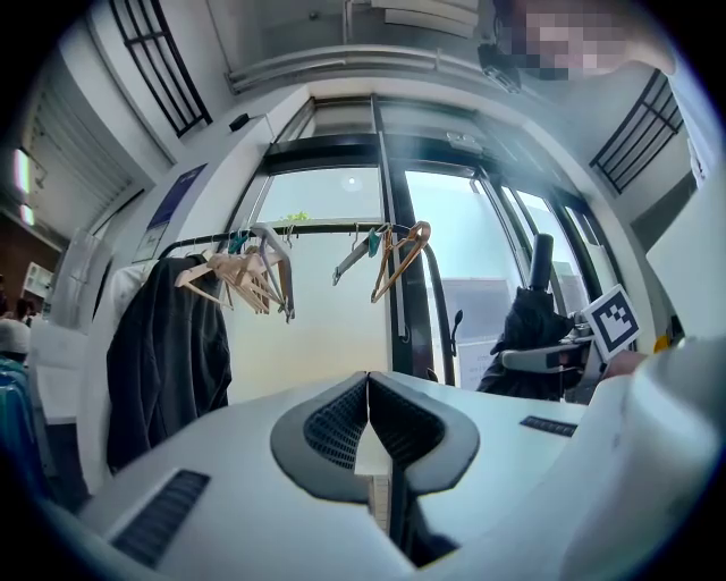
### whats closer to the camera pixel (250,169) or pixel (285,165)
1: pixel (250,169) 2: pixel (285,165)
1

### What's the straight distance from pixel (250,169) over to pixel (285,165)?
1: 0.147m 2: 0.281m 3: 0.077m
2

### Tell me the distance between pixel (286,194) and pixel (253,311).
1: 0.418m 2: 0.842m
2

### I want to know how far pixel (415,340) is from the camera.
1: 0.434m 2: 0.651m
2

### what's the real distance pixel (428,180) to pixel (415,340)
1: 0.530m 2: 1.034m
2

### How far is pixel (253,311) from where the picture was taken?
1: 0.730m 2: 0.513m 3: 1.481m 4: 1.040m
1

### Is pixel (286,194) less than 1.4m away from where the picture was taken?
1: Yes 2: No
1

### Tell me how far into the scene pixel (428,180) sits, measured from the camera.
1: 1.010m 2: 0.557m
1

